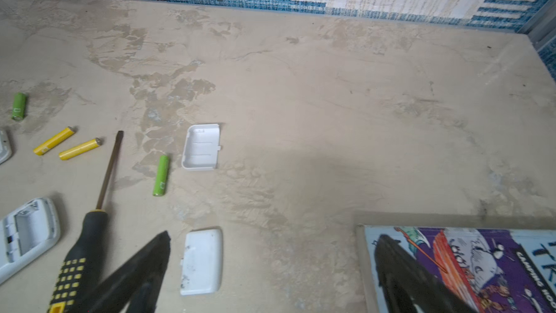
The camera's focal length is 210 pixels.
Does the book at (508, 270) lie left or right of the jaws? Right, I think.
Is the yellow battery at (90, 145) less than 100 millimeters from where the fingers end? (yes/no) No
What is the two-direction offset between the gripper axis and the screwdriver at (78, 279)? Aligning the claw with the screwdriver at (78, 279) in the tool frame takes 163 millimeters to the left and 98 millimeters down.
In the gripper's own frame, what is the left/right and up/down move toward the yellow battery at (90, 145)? It's 221 millimeters to the left and 44 millimeters down.
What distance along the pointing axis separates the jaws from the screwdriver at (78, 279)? Approx. 45 millimeters.
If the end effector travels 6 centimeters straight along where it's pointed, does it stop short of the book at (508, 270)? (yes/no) No
